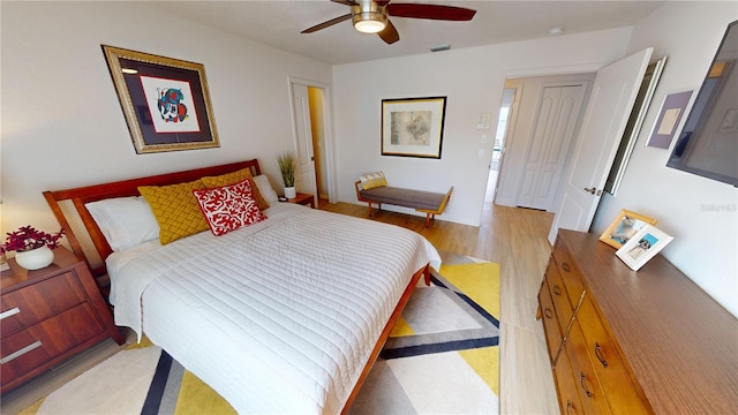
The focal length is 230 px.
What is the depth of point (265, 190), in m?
2.693
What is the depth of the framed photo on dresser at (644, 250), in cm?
124.3
